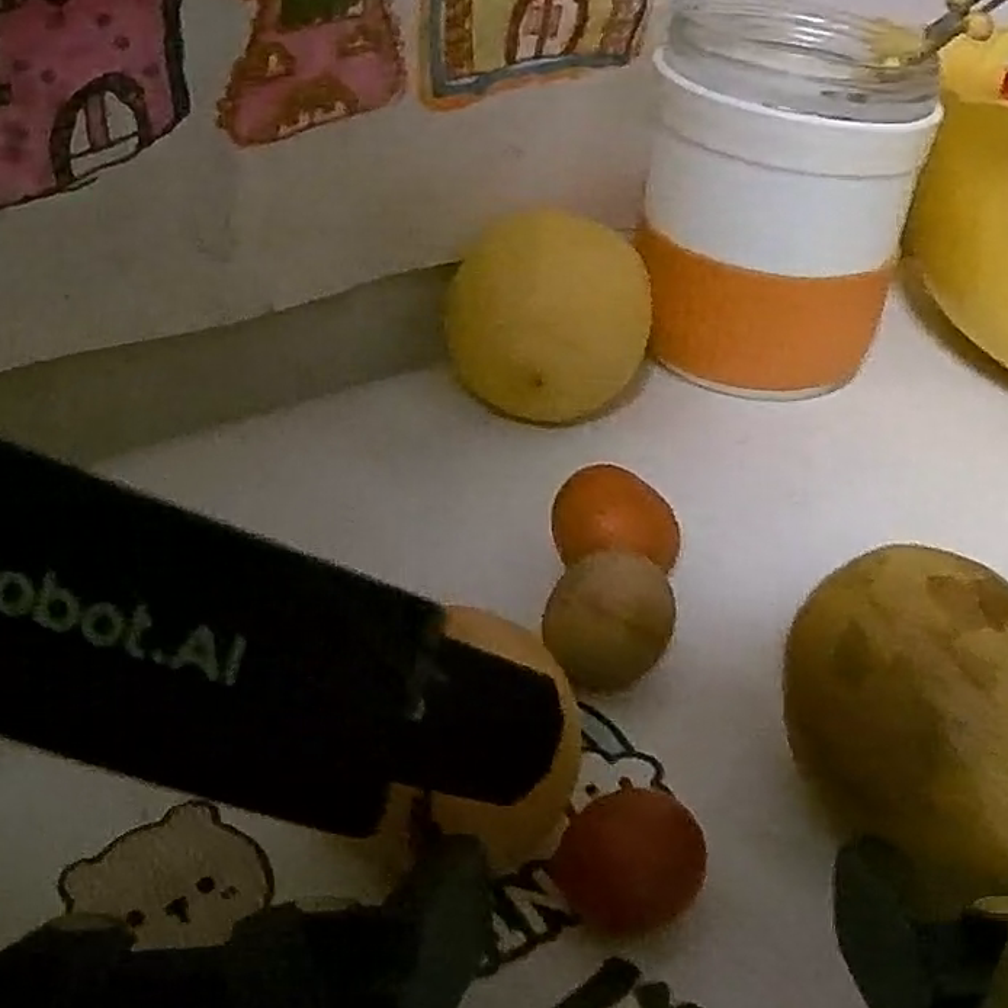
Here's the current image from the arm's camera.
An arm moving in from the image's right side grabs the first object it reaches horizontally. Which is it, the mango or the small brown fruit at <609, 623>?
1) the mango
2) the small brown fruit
1)
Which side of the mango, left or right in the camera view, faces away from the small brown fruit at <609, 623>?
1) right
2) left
1)
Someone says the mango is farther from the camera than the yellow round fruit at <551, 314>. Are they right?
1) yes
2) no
2)
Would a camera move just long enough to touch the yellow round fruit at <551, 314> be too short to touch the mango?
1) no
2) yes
1)
